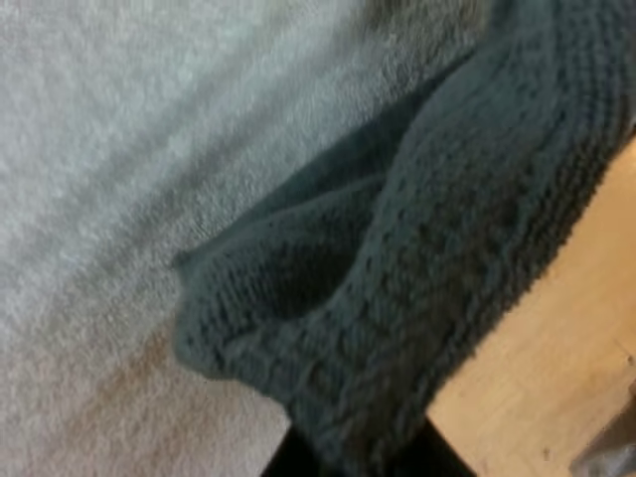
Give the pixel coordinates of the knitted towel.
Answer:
(417, 269)

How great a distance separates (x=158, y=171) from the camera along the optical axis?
0.301 metres

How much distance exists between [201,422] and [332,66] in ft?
0.637

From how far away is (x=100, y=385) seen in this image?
0.310 meters

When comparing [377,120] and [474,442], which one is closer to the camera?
[377,120]

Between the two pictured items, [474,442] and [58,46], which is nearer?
[58,46]

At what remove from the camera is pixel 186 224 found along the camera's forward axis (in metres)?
0.305

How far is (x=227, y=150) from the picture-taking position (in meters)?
0.303

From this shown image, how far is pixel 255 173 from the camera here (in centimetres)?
30.5

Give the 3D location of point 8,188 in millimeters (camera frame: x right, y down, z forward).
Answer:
(-157, -30, 297)

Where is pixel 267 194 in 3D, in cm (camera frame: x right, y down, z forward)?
(-3.2, -2.8, 30.7)

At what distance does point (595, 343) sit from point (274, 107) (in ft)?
0.697

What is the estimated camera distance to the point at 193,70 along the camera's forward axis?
0.297 m

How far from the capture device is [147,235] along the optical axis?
30.4 cm

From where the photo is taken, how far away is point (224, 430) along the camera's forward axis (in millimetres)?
317

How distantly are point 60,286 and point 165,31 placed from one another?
0.136m

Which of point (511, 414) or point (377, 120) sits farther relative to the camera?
point (511, 414)

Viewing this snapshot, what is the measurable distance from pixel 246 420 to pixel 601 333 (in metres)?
0.196
